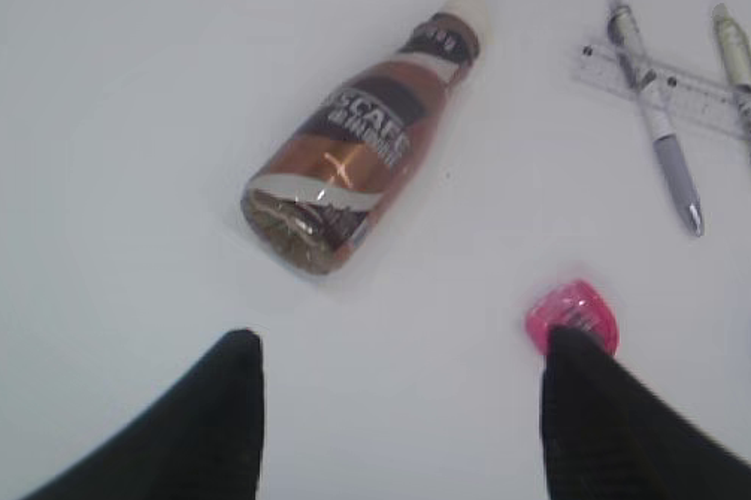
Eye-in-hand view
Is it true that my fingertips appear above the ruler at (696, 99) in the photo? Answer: No
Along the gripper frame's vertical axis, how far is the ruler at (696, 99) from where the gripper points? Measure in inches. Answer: Down: 1.1in
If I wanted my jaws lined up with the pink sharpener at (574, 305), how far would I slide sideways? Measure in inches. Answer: Right: 3.4in
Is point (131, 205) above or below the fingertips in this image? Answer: Above
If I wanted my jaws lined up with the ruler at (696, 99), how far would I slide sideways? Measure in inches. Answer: Right: 6.5in
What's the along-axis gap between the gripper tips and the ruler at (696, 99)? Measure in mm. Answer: 302mm
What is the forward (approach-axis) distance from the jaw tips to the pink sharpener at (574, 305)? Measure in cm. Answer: 21.3cm
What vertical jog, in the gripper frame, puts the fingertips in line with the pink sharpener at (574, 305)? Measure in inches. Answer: Down: 4.3in
